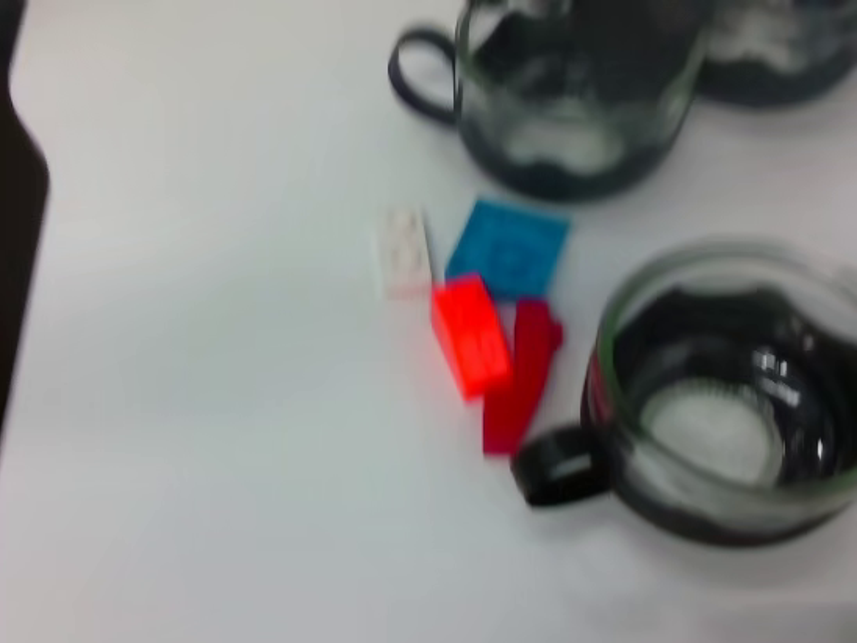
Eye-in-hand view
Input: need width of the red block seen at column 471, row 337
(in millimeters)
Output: 18
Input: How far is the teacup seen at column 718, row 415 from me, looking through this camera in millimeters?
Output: 274
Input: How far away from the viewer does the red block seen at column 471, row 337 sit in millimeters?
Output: 280
